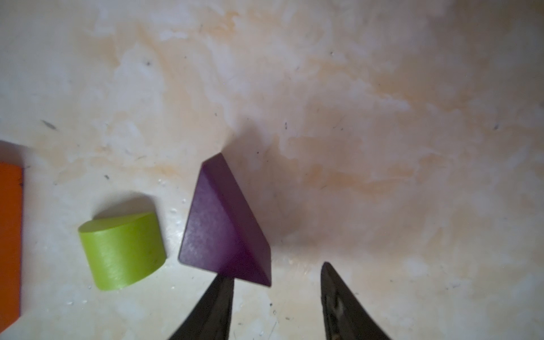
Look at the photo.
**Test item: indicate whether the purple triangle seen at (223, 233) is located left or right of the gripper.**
Confirmed: left.

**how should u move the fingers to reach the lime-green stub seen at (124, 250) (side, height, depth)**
Approximately 7.3 centimeters to the left, 1.3 centimeters up and 0.4 centimeters forward.

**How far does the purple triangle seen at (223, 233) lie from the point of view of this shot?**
Approximately 8.0 centimeters.

